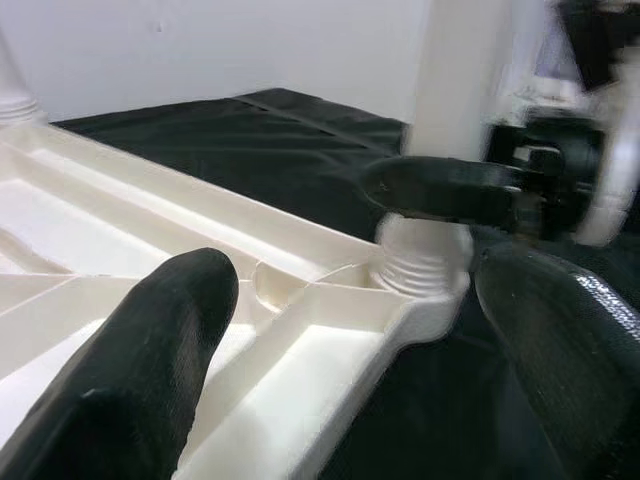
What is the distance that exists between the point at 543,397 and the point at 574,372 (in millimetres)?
10

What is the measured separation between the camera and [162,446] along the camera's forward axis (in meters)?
0.063

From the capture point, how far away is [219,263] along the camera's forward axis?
0.301 feet

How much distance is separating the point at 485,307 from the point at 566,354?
2.8 centimetres

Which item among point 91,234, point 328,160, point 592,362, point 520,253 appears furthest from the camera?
point 328,160

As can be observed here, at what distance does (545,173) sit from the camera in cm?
16.5

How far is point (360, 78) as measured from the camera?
83.8 centimetres

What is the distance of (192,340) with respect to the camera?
2.83 inches

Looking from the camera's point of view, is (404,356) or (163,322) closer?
(163,322)

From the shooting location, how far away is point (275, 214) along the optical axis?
26.4 cm

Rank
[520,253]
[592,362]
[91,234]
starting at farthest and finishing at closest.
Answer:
[91,234], [520,253], [592,362]

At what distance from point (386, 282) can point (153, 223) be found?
6.60 inches

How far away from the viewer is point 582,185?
156 mm

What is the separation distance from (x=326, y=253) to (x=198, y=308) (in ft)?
0.587

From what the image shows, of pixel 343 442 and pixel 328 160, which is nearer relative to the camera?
pixel 343 442

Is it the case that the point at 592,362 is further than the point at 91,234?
No

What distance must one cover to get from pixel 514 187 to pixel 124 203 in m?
0.259

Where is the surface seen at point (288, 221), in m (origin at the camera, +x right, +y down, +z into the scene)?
(-0.023, -0.012, 0.260)

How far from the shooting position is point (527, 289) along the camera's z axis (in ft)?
0.268

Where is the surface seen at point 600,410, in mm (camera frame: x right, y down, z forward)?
(43, 27, 63)

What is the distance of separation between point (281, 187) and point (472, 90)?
0.262 meters

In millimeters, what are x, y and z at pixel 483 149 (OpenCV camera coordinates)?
(71, -40, 182)

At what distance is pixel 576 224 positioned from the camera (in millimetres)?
163
